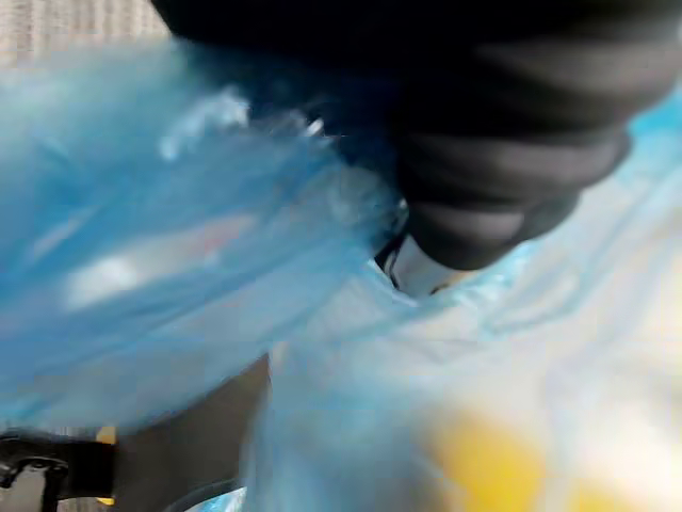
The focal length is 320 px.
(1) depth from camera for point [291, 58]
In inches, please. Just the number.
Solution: 3.3
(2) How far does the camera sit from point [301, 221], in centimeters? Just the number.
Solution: 10.6
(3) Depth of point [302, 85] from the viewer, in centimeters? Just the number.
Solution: 9.0
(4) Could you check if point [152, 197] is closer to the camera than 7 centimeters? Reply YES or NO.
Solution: NO
